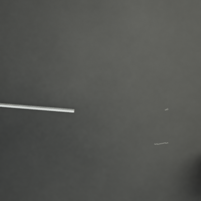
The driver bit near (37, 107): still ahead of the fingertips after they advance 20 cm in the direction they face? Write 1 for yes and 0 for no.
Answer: 0
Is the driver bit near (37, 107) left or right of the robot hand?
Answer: Left for the driver bit near (37, 107).
